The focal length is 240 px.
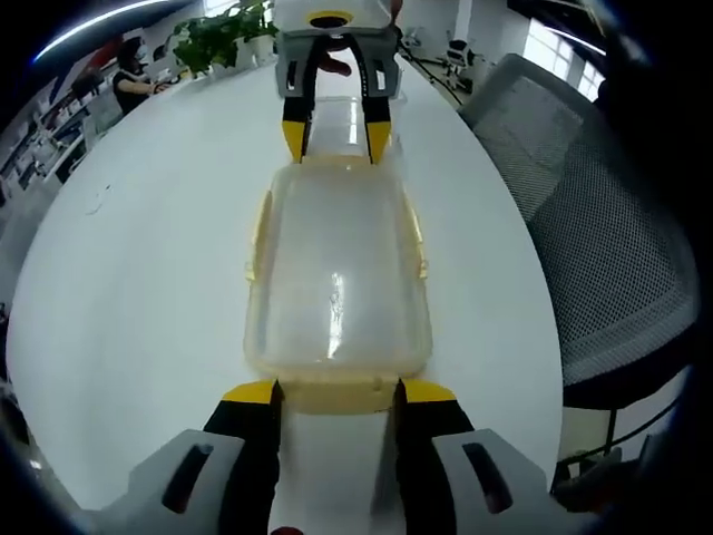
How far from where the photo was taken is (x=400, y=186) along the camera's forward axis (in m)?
0.184

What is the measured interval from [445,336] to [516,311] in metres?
0.067

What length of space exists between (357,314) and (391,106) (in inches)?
12.87

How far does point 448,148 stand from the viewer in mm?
240

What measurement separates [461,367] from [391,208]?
12.2 cm

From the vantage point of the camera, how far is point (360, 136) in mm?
243

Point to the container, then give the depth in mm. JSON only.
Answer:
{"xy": [337, 284], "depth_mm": 144}

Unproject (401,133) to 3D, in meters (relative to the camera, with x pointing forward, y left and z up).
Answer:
(0.251, -0.065, 0.168)

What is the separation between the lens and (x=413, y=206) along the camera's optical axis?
7.09 inches

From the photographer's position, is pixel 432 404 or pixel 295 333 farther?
pixel 295 333

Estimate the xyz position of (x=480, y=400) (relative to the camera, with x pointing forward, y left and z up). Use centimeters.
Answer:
(11.5, -8.3, -8.3)

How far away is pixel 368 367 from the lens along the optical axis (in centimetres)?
12.1

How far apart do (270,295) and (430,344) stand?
104 millimetres

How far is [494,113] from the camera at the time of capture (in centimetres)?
26.5

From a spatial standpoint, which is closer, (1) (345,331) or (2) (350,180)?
(1) (345,331)

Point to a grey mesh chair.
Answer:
[602,233]

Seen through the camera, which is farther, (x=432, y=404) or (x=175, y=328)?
(x=175, y=328)

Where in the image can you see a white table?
[145, 290]

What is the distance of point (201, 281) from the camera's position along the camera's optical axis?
5.99 inches

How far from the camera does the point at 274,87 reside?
0.356 metres
